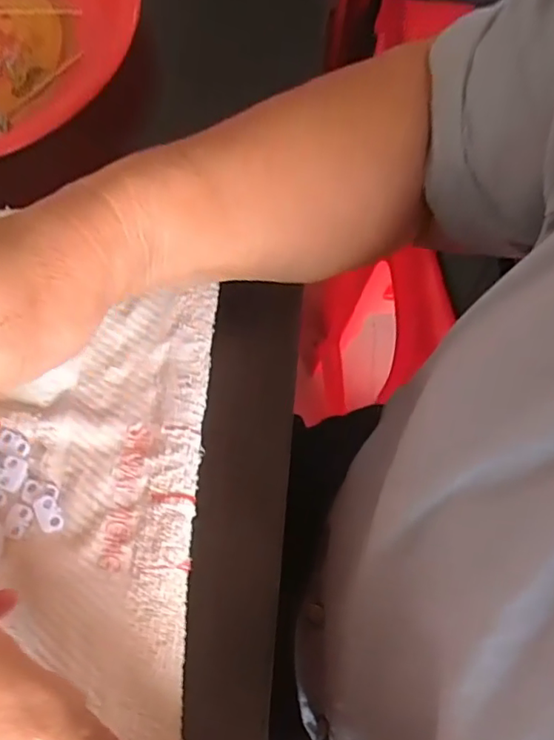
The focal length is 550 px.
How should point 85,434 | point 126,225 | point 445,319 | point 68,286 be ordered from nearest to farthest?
point 68,286 → point 126,225 → point 85,434 → point 445,319

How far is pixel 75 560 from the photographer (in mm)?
250

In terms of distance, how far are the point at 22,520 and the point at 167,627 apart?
93 millimetres

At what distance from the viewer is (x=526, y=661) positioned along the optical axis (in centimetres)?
18.4

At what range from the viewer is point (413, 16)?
90.9 centimetres

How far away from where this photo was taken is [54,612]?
23.4 centimetres

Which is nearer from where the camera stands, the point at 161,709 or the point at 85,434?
the point at 161,709

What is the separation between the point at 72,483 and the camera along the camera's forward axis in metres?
0.273

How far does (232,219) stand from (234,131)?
0.147 feet

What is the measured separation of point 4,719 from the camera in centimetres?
13.2

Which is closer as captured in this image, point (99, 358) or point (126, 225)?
point (126, 225)

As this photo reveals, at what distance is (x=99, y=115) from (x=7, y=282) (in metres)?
0.302

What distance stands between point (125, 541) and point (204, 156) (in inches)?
6.75

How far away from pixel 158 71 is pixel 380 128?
0.234 meters

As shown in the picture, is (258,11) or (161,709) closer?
(161,709)

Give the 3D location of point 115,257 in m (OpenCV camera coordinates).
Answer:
(-0.064, -0.036, 0.228)

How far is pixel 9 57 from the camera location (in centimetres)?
41.7

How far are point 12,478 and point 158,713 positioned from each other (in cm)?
14.1

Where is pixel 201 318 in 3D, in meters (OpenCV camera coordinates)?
(-0.046, -0.019, 0.325)

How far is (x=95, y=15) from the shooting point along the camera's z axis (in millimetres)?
432

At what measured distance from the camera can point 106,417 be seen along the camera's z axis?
0.290 meters

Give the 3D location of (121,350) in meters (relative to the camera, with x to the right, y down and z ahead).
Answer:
(-0.089, -0.003, 0.313)

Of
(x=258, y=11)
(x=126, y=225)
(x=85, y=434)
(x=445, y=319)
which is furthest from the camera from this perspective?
(x=445, y=319)
